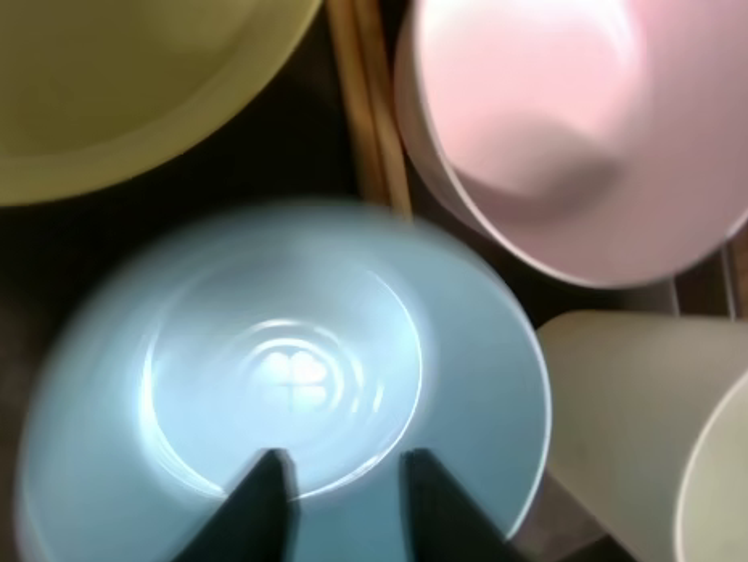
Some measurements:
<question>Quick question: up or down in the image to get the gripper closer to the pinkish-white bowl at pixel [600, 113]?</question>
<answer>Up.</answer>
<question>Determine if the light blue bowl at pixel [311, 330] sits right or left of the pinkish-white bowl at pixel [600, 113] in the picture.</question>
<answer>Left.</answer>
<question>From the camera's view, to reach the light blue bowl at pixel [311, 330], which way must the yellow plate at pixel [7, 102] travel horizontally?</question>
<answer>Right.</answer>
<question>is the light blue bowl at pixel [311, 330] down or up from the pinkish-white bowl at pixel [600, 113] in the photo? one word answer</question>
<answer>Down.</answer>
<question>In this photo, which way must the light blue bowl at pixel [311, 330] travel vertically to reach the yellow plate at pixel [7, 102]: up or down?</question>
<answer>Up.</answer>
